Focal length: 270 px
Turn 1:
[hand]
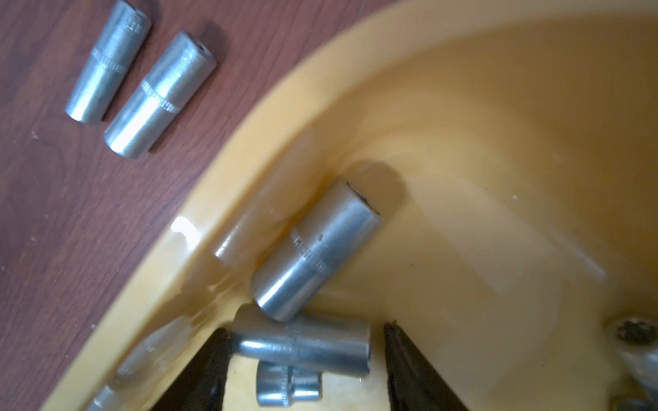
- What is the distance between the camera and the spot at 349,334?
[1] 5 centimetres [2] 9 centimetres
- [2]
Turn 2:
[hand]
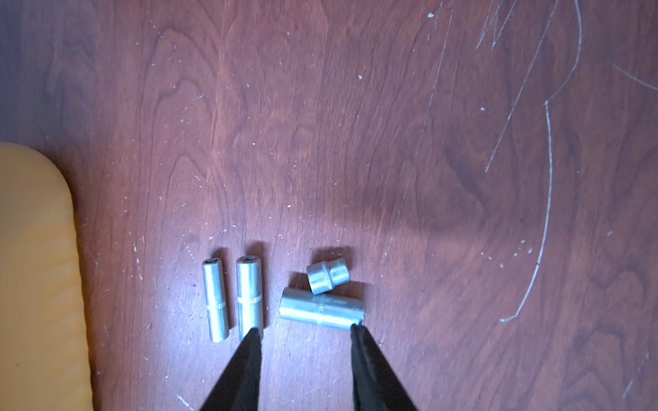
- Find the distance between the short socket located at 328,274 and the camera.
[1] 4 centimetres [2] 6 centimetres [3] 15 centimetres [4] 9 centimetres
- [3]
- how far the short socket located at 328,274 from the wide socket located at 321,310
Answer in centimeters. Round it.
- 2 centimetres
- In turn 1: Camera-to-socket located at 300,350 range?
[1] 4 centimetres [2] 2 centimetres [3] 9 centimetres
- [3]
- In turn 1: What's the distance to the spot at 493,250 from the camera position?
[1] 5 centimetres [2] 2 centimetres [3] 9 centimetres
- [3]
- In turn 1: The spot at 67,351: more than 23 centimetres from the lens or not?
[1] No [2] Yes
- [1]
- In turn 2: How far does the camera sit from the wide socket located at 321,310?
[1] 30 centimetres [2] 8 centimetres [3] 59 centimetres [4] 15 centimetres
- [4]
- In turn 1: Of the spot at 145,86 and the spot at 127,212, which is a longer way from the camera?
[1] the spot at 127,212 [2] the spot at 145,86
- [1]
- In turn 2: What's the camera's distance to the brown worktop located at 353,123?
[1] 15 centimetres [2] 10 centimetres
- [1]
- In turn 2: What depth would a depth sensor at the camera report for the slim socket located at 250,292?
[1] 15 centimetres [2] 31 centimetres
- [1]
